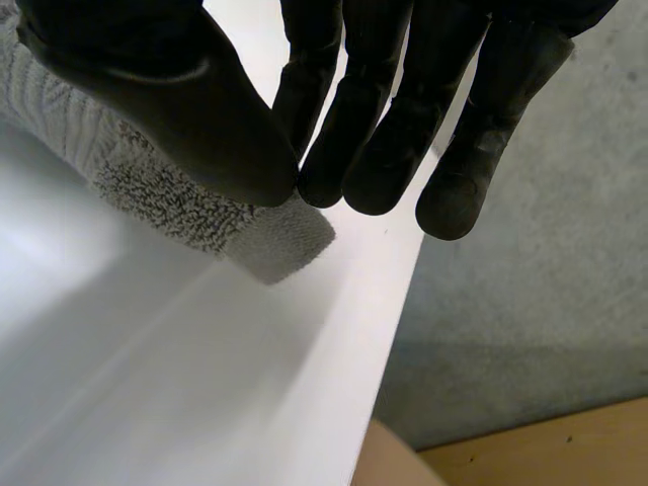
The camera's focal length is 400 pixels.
What depth would a depth sensor at the camera report for pixel (x=545, y=178)?
a. 0.366 metres
b. 0.229 metres
c. 0.586 metres
c.
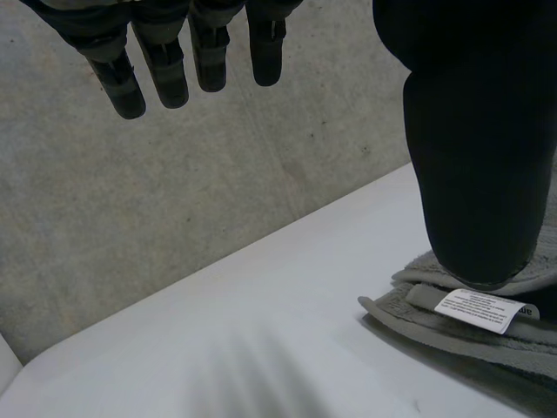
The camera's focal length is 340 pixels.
What depth would a depth sensor at the camera report for pixel (x=265, y=178)?
a. 0.328 metres
b. 1.537 metres
c. 0.151 metres
d. 0.710 metres
d.
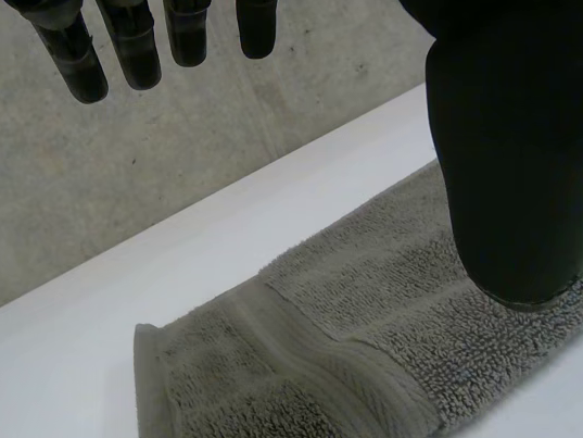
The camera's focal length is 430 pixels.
What depth would a depth sensor at the camera report for pixel (x=25, y=283)?
a. 0.143 metres
b. 0.599 metres
c. 0.372 metres
d. 0.231 metres
b.
